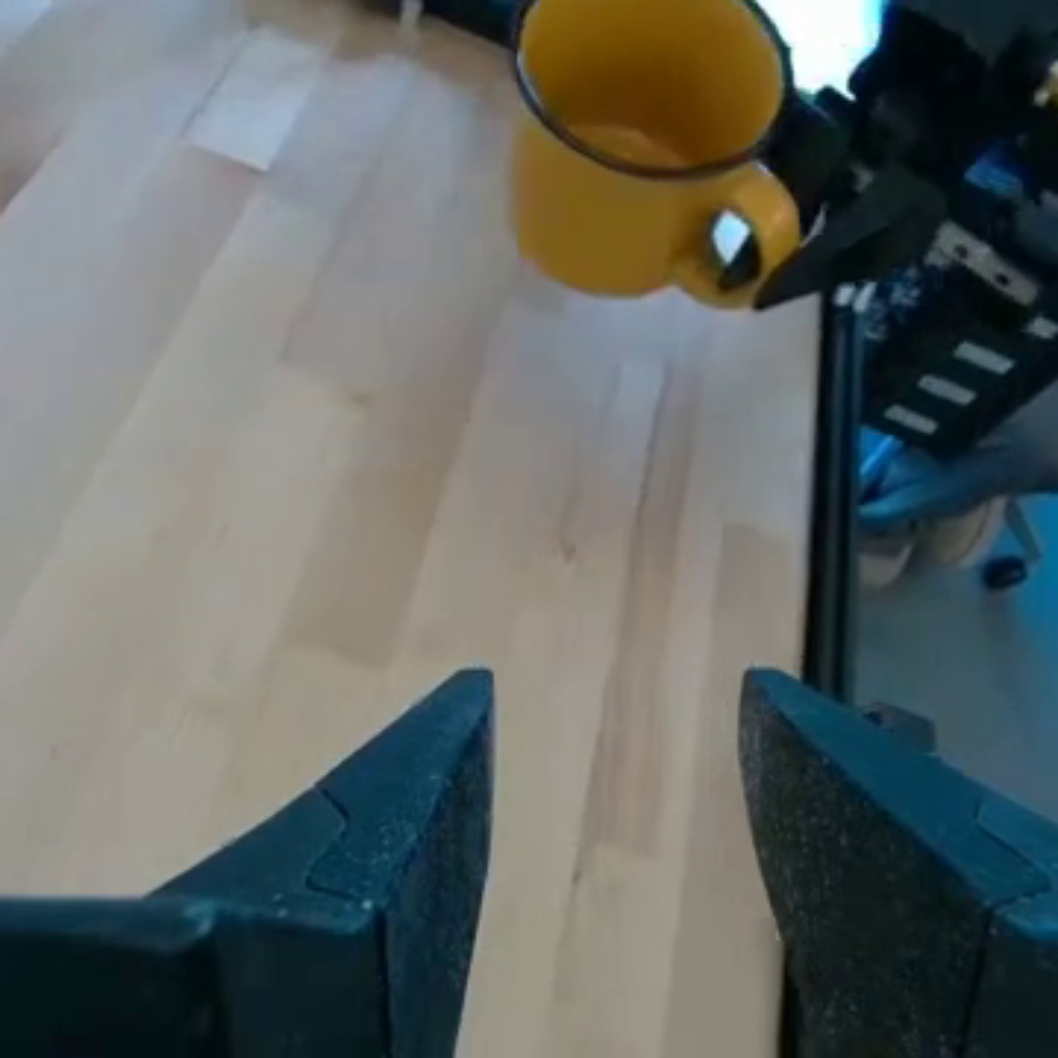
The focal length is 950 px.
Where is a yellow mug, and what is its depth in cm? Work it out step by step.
Position in the image: (650, 74)
Edge pixels: (512, 154), (759, 154)
Apparent size = 759 − 512 = 247 px
Actual size ≈ 9.5 cm
Depth = focal length × actual size ÷ apparent size = 950 × 9.5 ÷ 247 = 36.5 cm
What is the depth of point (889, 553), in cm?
161.3
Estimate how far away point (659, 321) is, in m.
0.549
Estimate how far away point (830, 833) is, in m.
0.080
